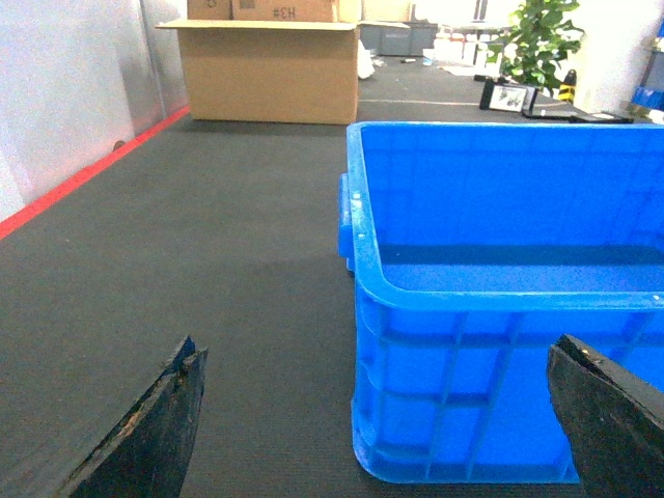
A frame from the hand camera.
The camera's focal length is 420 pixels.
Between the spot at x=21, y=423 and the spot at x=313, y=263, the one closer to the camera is the spot at x=21, y=423.
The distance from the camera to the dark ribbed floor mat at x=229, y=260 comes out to 21 in.
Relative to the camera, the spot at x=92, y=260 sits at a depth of 21 in.
